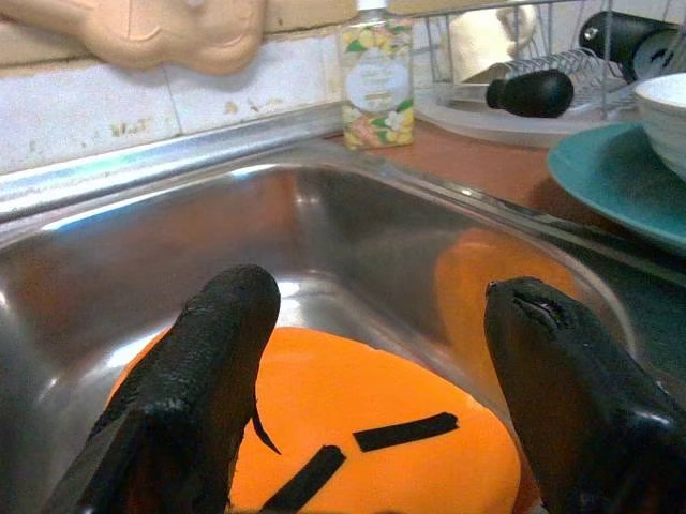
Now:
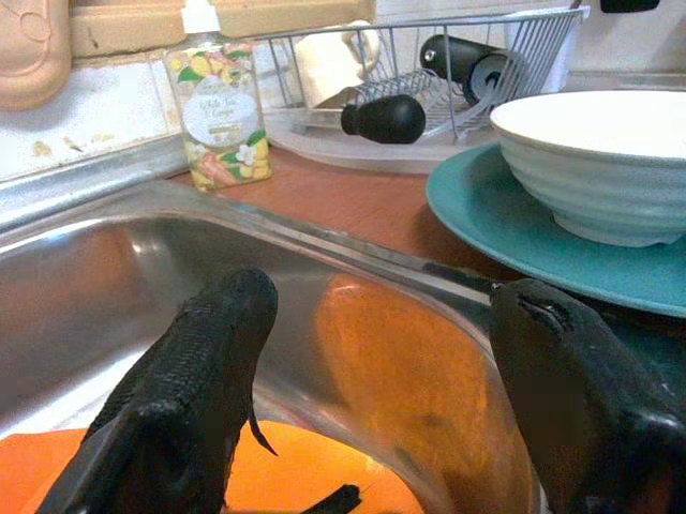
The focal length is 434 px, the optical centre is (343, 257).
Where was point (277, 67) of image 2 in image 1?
[430, 45]
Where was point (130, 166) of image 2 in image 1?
[293, 126]
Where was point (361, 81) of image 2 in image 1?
[511, 59]
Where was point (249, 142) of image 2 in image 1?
[398, 110]
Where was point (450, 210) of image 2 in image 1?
[584, 173]
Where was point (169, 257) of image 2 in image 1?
[319, 202]
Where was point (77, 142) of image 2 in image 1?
[256, 104]
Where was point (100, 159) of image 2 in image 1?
[271, 118]
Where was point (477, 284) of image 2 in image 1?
[602, 238]
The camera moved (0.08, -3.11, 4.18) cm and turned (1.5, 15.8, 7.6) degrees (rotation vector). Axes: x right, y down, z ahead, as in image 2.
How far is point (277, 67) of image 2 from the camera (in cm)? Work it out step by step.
In image 1: (430, 45)
Lens distortion: small
Without the rotation = (430, 45) rotated by (-1.5, -15.8, -7.6) degrees = (282, 59)
Shift in y = 59 - 67 = -8 px, too small to triangulate
Estimated depth ≈ 53.1 cm
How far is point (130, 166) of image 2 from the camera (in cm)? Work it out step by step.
In image 1: (293, 126)
Lens distortion: small
Without the rotation = (293, 126) rotated by (-1.5, -15.8, -7.6) degrees = (148, 145)
Shift in y = 145 - 166 = -21 px
Pixels from centre = 145 - 257 = -112 px
Depth = (focal length * move down - pixels from centre * move ahead) / shift = (434 * (-3.11) - (-112) * 4.18) / (-21) = (-1349.74 - (-468.16)) / (-21) = -881.58 / (-21) = 42.0 cm
